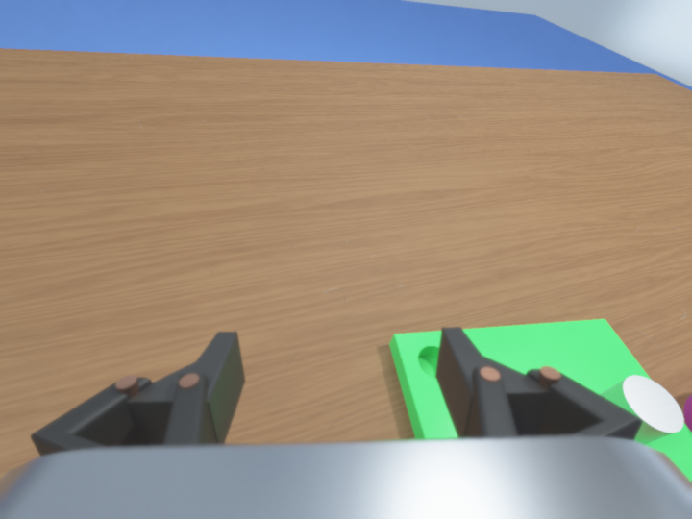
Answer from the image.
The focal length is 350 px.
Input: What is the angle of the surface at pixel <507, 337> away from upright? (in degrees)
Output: 90
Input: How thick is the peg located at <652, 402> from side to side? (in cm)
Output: 3.3
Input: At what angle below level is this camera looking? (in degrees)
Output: 46
